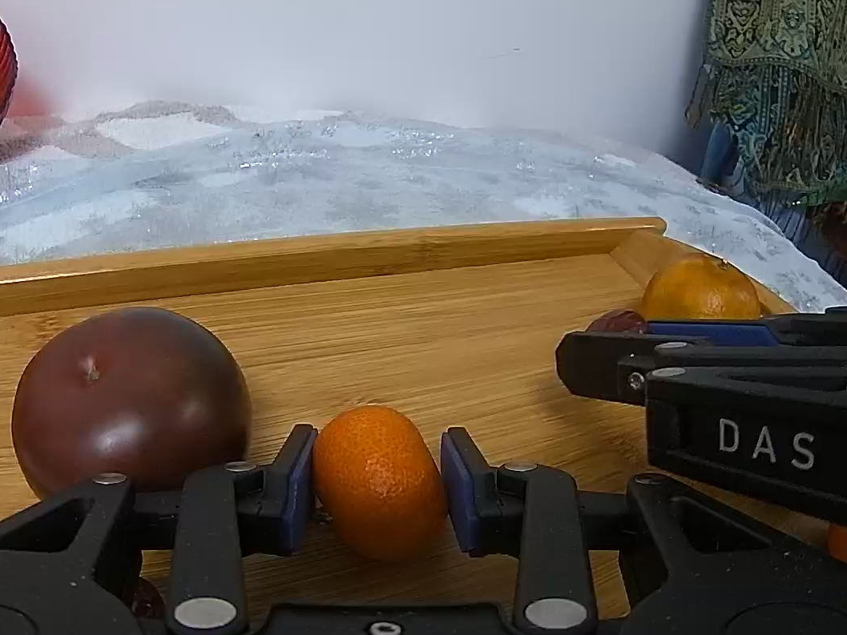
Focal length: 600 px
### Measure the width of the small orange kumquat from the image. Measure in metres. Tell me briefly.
0.027 m or so.

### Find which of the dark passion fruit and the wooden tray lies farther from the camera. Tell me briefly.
The farther one is the wooden tray.

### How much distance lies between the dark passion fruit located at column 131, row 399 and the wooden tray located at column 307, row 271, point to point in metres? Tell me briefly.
Just about 0.124 m.

